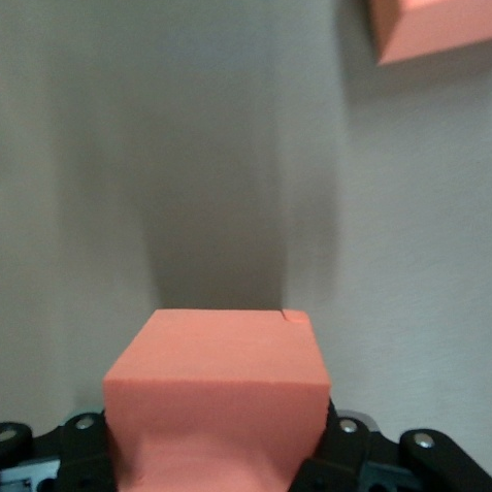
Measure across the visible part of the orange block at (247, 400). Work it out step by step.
Physical size ≈ 6.1 cm
Endpoints: (104, 400), (328, 400)
Size in pixels = 328 − 104 = 224 px
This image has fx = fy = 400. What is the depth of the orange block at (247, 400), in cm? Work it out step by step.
Depth = focal length × physical size / size in pixels = 400 × 6.1 / 224 = 10.9 cm
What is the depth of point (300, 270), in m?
0.205
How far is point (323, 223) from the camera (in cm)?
20.0
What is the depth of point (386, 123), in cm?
18.9
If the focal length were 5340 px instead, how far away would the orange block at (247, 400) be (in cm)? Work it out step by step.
Depth = focal length × physical size / size in pixels = 5340 × 6.1 / 224 = 145.4 cm
